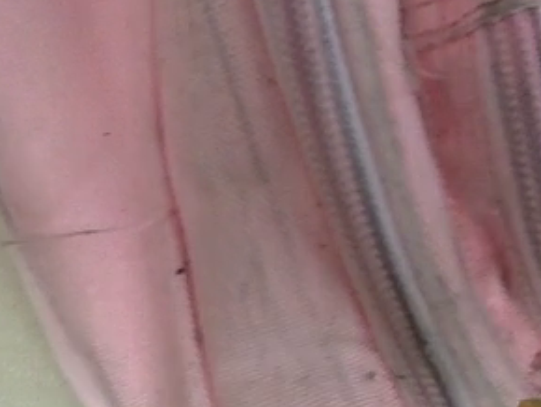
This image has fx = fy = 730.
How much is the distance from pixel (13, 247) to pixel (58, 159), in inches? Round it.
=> About 1 inch.
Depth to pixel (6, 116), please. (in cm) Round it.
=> The depth is 16 centimetres.
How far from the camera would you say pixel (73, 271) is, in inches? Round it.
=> 7 inches or so.
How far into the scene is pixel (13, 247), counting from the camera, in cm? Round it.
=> About 18 centimetres from the camera.
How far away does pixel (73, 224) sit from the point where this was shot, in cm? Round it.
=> I'd estimate 17 centimetres.
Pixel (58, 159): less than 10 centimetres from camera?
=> no
